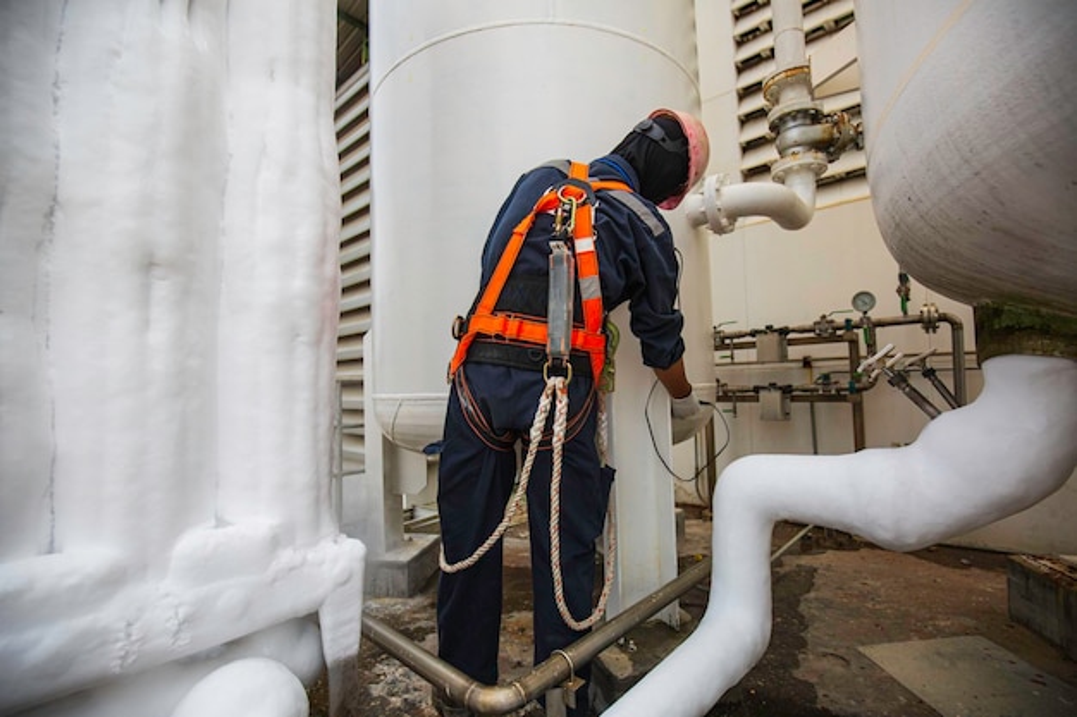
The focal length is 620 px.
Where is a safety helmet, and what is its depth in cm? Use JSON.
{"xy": [694, 152], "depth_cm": 185.5}
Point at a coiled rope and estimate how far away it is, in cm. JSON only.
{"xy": [554, 527], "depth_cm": 148.8}
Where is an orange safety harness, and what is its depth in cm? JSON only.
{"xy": [587, 267], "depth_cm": 151.8}
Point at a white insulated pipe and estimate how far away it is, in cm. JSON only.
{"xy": [754, 202], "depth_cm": 222.8}
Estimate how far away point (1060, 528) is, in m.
2.987
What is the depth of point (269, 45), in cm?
87.4
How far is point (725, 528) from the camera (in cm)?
158.3
